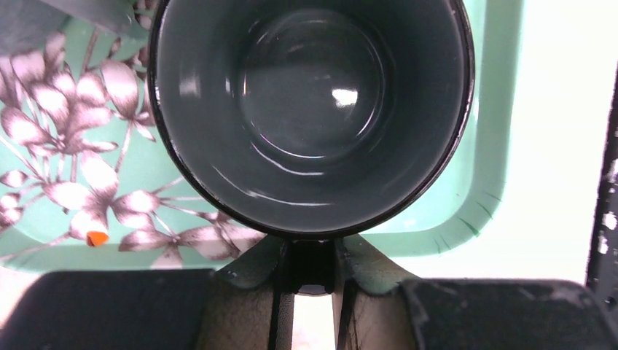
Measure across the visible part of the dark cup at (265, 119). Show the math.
Physical size ≈ 8.5 cm
Edges: (156, 119), (466, 119)
Size in pixels = 466 - 156 = 310 px
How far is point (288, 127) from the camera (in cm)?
13.3
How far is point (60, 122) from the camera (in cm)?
17.5
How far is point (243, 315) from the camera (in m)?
0.049
